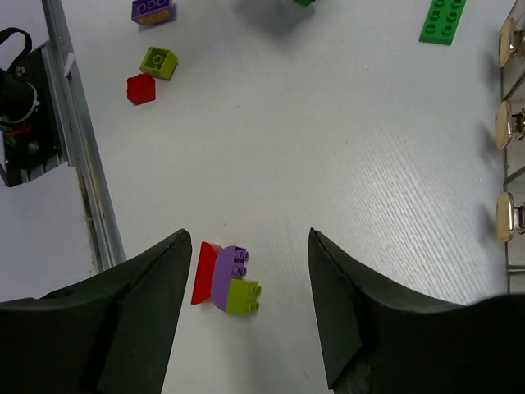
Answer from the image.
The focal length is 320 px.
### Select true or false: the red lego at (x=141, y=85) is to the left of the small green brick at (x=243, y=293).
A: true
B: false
A

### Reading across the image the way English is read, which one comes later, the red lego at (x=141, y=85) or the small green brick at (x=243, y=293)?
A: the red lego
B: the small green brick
B

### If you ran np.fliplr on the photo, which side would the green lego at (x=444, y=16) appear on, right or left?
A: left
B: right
A

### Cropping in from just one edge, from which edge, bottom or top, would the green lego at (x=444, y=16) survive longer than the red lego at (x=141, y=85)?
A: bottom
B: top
A

